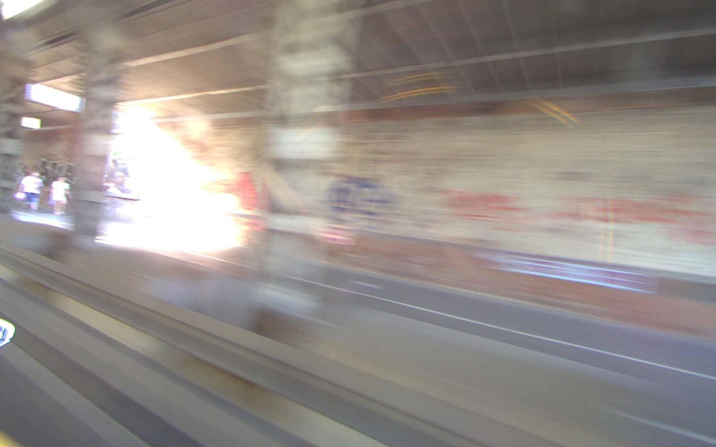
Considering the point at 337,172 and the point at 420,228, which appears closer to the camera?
the point at 420,228

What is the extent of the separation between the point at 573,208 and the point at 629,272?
1485 millimetres

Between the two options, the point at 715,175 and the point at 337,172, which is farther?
the point at 337,172

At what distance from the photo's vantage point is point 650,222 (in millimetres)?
6710

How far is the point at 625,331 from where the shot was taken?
20.4ft

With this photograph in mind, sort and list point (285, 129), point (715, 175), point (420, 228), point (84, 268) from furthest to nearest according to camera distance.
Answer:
1. point (420, 228)
2. point (715, 175)
3. point (84, 268)
4. point (285, 129)

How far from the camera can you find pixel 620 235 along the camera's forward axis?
6.92m

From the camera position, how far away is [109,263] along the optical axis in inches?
148

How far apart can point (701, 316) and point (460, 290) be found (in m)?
4.07

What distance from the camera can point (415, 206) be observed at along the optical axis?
907 cm

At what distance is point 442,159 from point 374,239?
8.29 ft

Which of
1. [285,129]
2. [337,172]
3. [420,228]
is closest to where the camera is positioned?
[285,129]

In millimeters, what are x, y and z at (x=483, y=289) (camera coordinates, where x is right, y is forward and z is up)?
(2697, 8040, -1171)

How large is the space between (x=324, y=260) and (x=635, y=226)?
23.2ft

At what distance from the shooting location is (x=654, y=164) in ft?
22.0

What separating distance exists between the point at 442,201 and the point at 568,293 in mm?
3192

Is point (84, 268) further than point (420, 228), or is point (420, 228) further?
point (420, 228)

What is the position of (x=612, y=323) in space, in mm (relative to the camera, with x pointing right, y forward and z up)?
(4667, 6781, -1594)

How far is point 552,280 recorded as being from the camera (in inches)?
290

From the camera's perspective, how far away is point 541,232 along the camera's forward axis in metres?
7.62

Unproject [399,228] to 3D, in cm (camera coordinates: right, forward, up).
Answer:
(100, 928, 13)

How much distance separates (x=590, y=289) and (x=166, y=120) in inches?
602

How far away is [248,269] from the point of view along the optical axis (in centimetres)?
306
